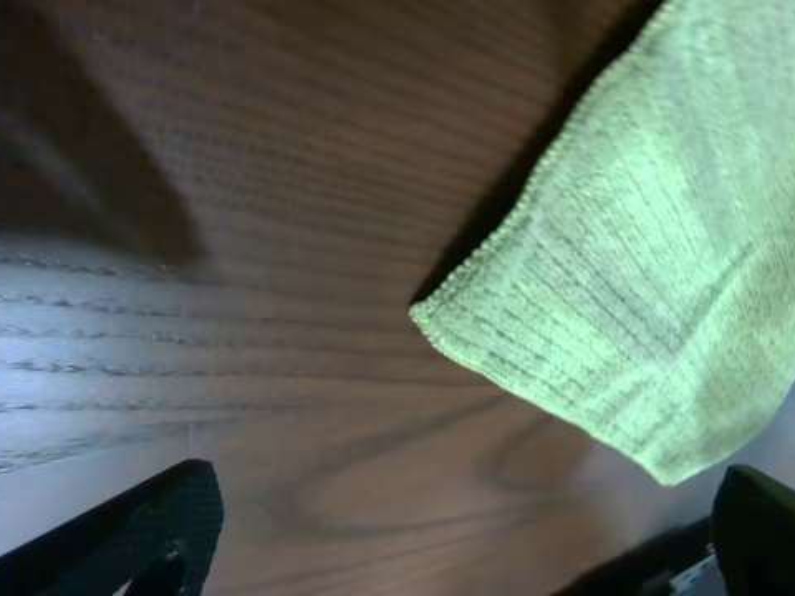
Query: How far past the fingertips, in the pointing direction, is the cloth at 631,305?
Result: About 12.3 centimeters.
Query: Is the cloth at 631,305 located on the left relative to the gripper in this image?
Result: no
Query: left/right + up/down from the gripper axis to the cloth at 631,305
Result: 6.9 centimeters to the right, 2.6 centimeters down.
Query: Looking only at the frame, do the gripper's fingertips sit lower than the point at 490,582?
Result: No.
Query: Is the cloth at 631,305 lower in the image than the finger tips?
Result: No.
